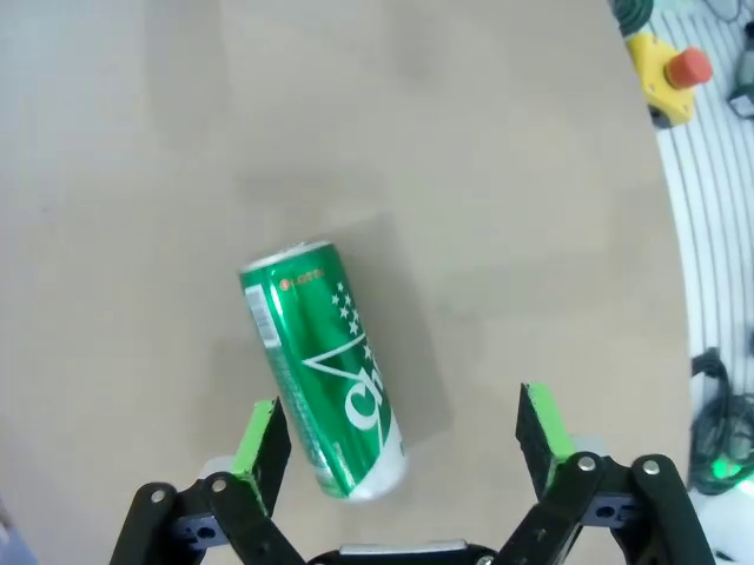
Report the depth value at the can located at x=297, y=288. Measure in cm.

About 18.4 cm from the camera.

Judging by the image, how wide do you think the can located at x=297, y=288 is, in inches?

I'd put it at 1.9 in.

